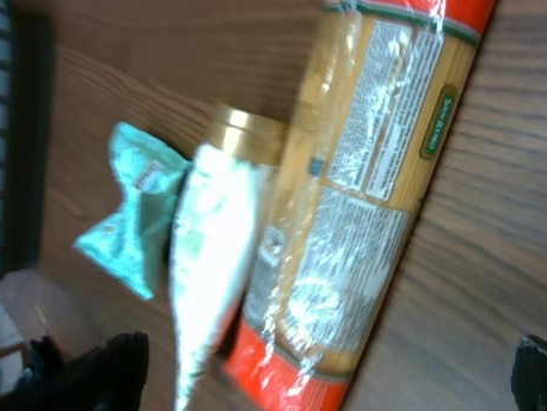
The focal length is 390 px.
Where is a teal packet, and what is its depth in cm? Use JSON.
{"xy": [122, 244], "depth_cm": 32.0}
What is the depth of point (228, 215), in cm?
22.9
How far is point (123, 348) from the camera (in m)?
0.087
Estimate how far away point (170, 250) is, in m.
0.329
